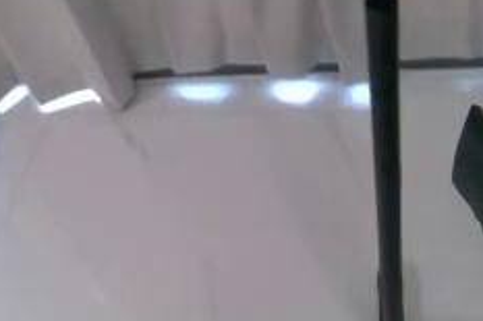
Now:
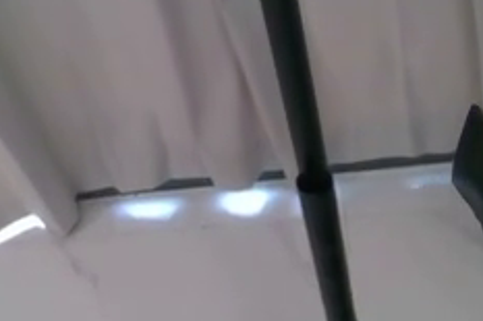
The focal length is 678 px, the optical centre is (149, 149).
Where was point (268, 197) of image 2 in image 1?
[319, 88]
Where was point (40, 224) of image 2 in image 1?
[96, 98]
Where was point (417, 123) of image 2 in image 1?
[477, 25]
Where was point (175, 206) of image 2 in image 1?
[227, 90]
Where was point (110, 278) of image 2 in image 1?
[161, 152]
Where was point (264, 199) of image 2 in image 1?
[314, 90]
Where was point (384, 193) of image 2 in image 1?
[433, 93]
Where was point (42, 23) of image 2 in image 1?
out of view
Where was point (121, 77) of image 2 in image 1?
out of view
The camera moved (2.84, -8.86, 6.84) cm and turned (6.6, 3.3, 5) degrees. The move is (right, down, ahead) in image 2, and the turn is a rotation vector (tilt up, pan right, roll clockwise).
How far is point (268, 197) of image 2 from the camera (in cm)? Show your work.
Same point in image 1: (319, 88)
Lens distortion: small
With the camera's turn undone = (319, 88) rotated by (-6.6, -3.3, -5) degrees = (275, 154)
Parallax in y = 154 - 197 = -43 px
Pixels from centre = 154 - 149 = 5 px
Depth = (focal length * move down - pixels from centre * move ahead) / parallax = (678 * (-8.86) - 5 * 6.84) / (-43) = (-6007.08 - 34.2) / (-43) = -6041.28 / (-43) = 140.5 cm
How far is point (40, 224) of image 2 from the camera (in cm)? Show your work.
Same point in image 1: (96, 98)
Lens distortion: small
With the camera's turn undone = (96, 98) rotated by (-6.6, -3.3, -5) degrees = (56, 183)
Parallax in y = 183 - 224 = -41 px
Pixels from centre = 183 - 149 = 34 px
Depth = (focal length * move down - pixels from centre * move ahead) / parallax = (678 * (-8.86) - 34 * 6.84) / (-41) = (-6007.08 - 232.56) / (-41) = -6239.64 / (-41) = 152.2 cm
